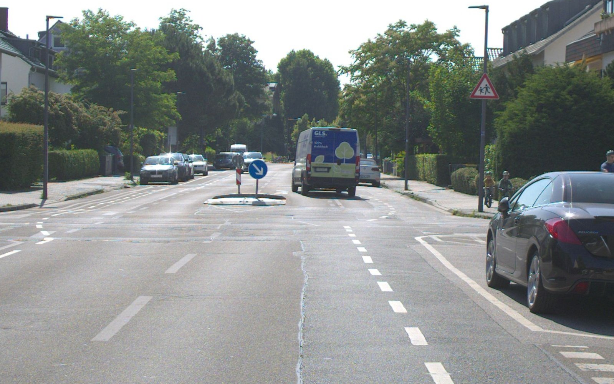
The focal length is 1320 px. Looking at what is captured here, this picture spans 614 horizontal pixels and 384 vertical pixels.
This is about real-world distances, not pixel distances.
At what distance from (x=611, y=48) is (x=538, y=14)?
76.9 ft

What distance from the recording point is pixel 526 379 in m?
8.87

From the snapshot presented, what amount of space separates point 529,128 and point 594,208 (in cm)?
3256

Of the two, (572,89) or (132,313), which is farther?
(572,89)

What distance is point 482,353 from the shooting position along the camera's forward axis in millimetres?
10054

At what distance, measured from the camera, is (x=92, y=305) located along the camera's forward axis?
12.8m

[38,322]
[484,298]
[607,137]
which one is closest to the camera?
[38,322]

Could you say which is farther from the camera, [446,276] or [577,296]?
[446,276]

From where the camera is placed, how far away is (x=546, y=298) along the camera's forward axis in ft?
42.3

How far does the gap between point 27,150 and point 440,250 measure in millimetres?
29515

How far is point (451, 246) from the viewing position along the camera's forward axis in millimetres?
22119

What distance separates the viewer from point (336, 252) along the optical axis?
64.6ft

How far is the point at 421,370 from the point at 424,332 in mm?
1964

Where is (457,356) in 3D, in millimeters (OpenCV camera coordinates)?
(1127, 1219, 9863)

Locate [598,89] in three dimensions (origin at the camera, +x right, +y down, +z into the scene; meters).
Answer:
(9.81, -3.42, 44.34)

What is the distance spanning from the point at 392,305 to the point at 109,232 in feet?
39.5

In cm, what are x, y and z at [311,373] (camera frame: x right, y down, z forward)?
(3, 124, 902)

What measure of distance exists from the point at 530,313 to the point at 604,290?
36.7 inches

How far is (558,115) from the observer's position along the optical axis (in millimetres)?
44123

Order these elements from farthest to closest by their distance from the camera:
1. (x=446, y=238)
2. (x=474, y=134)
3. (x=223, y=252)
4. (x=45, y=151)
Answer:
(x=474, y=134)
(x=45, y=151)
(x=446, y=238)
(x=223, y=252)

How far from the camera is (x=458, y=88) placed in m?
64.6

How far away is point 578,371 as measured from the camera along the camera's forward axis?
30.4 feet

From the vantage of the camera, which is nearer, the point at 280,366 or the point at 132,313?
the point at 280,366
